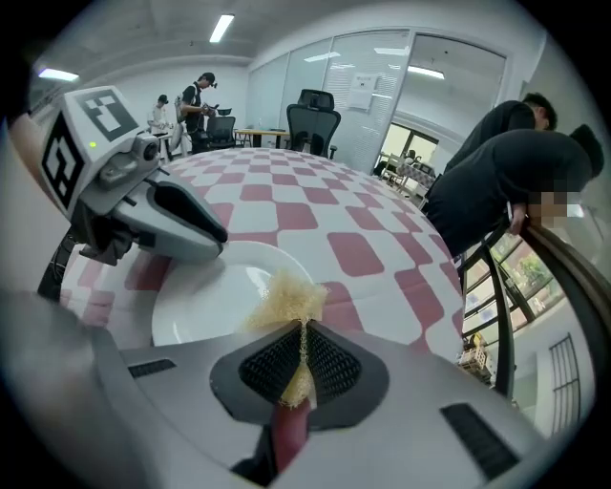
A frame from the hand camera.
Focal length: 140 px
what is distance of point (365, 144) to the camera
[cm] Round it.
Estimated at 139 cm.
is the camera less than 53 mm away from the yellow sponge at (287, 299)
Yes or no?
No
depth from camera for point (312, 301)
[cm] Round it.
11 cm or so.
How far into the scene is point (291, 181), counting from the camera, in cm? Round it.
Maybe 35 cm.
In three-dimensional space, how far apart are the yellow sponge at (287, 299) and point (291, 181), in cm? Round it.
Roughly 32 cm.
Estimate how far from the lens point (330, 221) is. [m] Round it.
That's 0.25 m.
